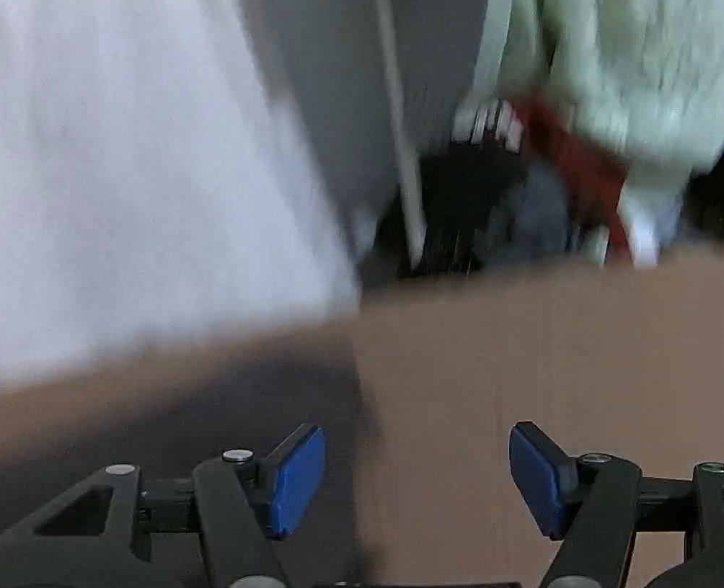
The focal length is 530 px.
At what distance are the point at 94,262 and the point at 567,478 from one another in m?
0.658

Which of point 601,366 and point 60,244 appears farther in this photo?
point 60,244

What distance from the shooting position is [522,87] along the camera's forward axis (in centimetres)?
79.2

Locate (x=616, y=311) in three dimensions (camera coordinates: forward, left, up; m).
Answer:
(0.355, -0.185, -0.012)

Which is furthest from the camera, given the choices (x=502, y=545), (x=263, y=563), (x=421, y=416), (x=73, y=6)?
(x=73, y=6)

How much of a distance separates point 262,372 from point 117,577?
313mm

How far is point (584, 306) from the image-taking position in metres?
0.367

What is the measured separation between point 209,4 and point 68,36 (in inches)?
7.42

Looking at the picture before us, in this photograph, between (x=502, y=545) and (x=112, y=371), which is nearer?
(x=502, y=545)

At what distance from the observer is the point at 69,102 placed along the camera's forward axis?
565mm

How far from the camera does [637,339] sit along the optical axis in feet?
1.069

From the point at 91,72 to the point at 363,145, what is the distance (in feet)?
1.367

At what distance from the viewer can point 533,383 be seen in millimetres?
311

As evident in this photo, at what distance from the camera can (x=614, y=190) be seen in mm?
755

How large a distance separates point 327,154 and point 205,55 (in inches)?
9.48

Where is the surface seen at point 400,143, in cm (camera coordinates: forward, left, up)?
(77.1, -5.5, 22.5)

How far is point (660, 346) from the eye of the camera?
1.032 feet

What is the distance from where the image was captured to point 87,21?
538 millimetres

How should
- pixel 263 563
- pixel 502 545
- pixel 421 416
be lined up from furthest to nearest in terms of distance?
pixel 421 416 > pixel 502 545 > pixel 263 563

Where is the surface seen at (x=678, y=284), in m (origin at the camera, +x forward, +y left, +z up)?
(0.369, -0.251, 0.010)

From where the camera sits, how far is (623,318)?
0.346 m

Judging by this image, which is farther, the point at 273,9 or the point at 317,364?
the point at 273,9

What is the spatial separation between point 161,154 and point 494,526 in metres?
0.562
